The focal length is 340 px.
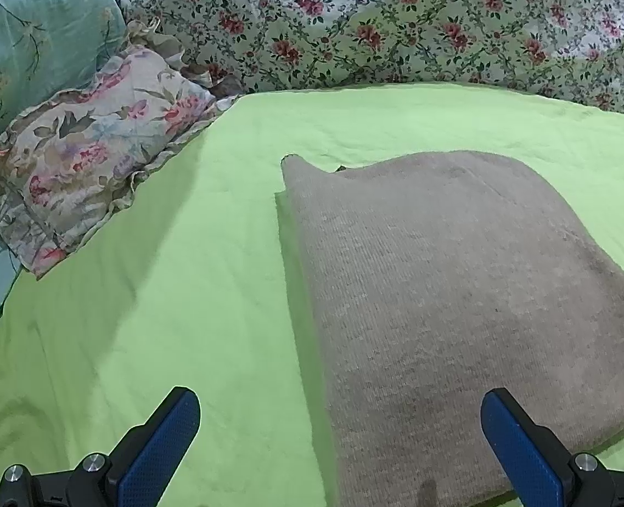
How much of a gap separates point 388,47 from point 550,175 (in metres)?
0.355

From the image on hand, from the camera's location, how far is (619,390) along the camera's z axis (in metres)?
0.124

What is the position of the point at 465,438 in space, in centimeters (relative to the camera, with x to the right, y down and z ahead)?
(7.1, 8.5, 13.0)

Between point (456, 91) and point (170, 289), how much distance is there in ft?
1.699

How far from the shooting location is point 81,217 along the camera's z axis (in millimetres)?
392

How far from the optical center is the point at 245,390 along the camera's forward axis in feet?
0.716

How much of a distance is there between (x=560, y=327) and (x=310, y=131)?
38.7 centimetres

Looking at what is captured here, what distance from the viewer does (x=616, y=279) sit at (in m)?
0.166

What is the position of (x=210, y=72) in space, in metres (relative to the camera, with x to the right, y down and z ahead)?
(-0.202, -0.356, 0.577)

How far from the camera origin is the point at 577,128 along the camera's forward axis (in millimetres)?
381

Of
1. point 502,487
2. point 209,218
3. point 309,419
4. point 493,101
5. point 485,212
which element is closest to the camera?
point 502,487

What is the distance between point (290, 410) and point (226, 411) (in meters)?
0.045

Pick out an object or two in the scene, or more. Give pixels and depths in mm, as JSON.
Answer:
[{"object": "floral quilt", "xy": [429, 5], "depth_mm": 434}, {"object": "frilled floral pillow", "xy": [89, 148], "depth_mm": 394}, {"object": "grey-brown knitted garment", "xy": [450, 307], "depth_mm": 173}, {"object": "lime green sheet", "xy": [171, 307], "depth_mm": 286}]

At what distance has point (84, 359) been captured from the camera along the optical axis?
0.254m

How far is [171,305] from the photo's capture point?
28.8 centimetres

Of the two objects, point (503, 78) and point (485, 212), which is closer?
point (485, 212)

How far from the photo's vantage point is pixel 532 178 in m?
0.261

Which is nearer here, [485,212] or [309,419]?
[309,419]
